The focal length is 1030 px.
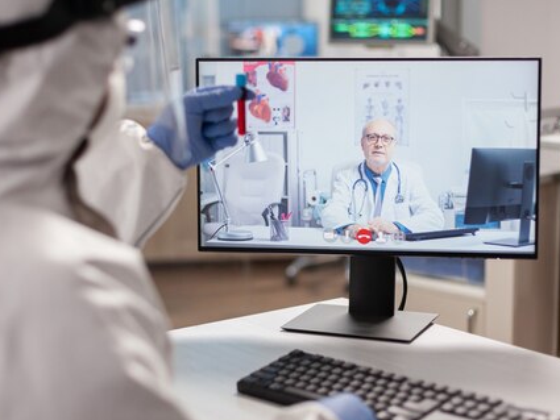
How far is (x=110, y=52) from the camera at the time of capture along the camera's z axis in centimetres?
105

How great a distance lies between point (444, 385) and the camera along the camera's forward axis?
4.88ft

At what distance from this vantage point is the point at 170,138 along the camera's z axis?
69.1 inches

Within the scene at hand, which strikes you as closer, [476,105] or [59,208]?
[59,208]

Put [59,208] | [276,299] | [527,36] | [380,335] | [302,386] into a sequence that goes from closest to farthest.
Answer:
[59,208] → [302,386] → [380,335] → [527,36] → [276,299]

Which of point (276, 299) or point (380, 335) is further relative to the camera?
point (276, 299)

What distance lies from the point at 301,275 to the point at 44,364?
4.22 m

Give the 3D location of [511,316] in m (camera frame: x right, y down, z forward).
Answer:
(0.67, 0.31, 2.99)

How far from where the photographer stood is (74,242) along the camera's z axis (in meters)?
0.96

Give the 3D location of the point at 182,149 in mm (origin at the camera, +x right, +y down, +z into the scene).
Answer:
(-165, -103, 1748)

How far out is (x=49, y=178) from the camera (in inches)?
40.5

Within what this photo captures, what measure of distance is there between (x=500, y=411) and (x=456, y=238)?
435 mm

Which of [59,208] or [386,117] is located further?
[386,117]

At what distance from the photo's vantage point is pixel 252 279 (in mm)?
4884

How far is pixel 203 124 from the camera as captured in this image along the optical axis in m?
1.77

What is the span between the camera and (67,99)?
101 cm

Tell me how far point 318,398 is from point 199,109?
1.82 feet

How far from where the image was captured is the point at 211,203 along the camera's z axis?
71.8 inches

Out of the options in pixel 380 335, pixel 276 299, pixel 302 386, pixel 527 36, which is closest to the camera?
pixel 302 386

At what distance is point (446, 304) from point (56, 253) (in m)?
2.35

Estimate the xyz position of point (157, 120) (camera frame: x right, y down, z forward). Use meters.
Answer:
(-0.18, -0.13, 1.53)

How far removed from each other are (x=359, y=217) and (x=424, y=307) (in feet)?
4.89

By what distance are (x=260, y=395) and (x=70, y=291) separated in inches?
25.8
